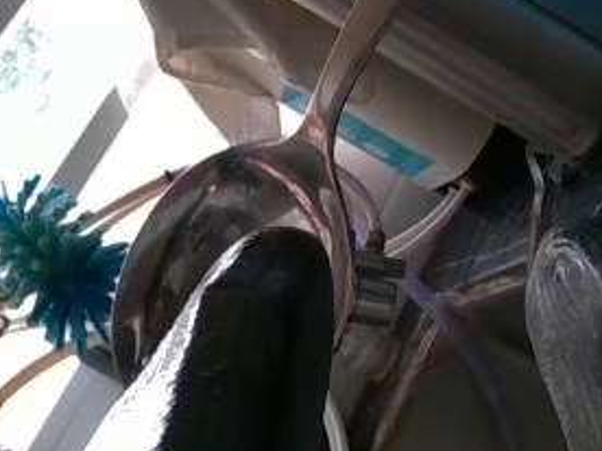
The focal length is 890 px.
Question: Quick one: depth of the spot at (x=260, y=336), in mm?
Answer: 74

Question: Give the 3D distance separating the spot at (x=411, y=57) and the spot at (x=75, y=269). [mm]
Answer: 182

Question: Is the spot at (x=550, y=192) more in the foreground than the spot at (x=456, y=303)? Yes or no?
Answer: Yes

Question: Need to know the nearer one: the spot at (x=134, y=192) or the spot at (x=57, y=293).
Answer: spot at (x=57, y=293)

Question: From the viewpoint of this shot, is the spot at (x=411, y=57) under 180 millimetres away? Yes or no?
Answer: No

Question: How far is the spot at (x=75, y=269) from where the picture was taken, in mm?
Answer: 412

